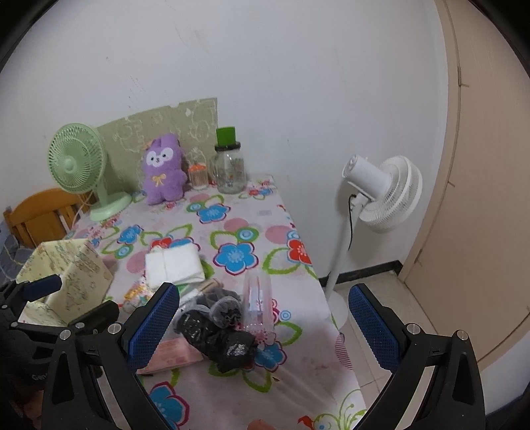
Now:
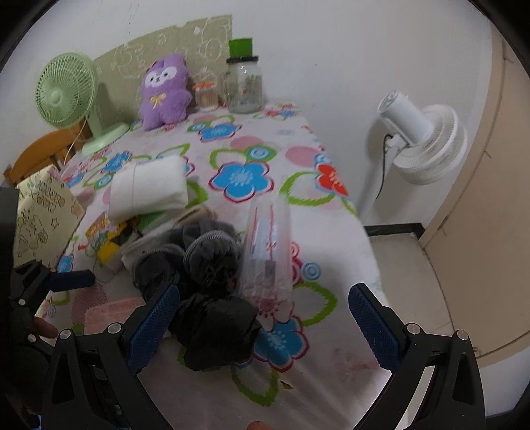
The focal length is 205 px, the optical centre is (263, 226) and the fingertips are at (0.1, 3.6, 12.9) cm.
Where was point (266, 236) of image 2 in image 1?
[256, 297]
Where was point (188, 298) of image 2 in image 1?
[216, 333]
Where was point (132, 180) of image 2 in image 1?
[163, 262]
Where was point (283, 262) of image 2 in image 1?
[267, 311]
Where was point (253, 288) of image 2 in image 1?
[251, 327]
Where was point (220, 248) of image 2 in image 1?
[231, 306]
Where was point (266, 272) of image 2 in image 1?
[258, 317]
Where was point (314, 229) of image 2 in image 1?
[286, 289]
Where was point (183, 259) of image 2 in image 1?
[209, 314]
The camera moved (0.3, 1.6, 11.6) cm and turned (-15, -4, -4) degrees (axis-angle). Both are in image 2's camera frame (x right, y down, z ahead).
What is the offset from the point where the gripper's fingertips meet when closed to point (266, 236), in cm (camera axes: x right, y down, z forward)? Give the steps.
In image 1: (256, 297)
Lens distortion: small
Corrected for the turn = (256, 297) rotated by (15, 4, 4) degrees = (268, 241)
Parallax in y = 241 - 236 = 5 px, too small to triangulate
Depth ≈ 15.5 cm
Right of the camera = (x - centre x) · depth / focal length = (266 - 263) · 15.5 / 205 = 0.2 cm
Down from the camera = (y - centre y) · depth / focal length = (236 - 226) · 15.5 / 205 = 0.8 cm
Offset = (right, down, depth) - fingertips = (0.2, 0.8, 15.5) - (0.1, 3.6, 12.9) = (0.1, -2.8, 2.6) cm
Between the fingers? no
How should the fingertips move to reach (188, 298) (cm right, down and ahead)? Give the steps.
In image 1: (216, 333)
Lens distortion: too large to triangulate
Depth ≈ 12.4 cm
Right of the camera ≈ -5.0 cm
Down from the camera ≈ 4.8 cm
Offset = (right, down, depth) - fingertips = (-5.0, 4.8, 12.4) - (0.1, 3.6, 12.9) = (-5.1, 1.2, -0.5) cm
Between the fingers? no
